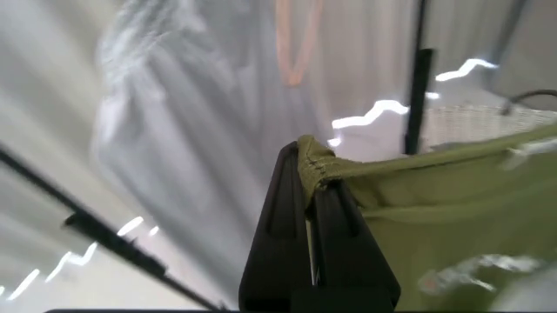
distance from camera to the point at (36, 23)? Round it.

0.80 meters

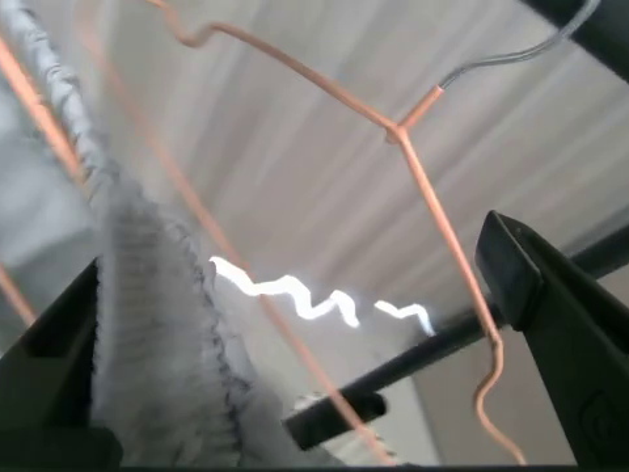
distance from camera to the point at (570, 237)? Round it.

1.38 meters

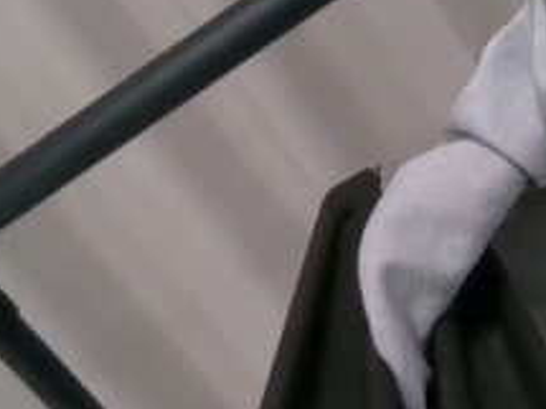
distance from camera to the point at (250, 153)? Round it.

1.04 meters

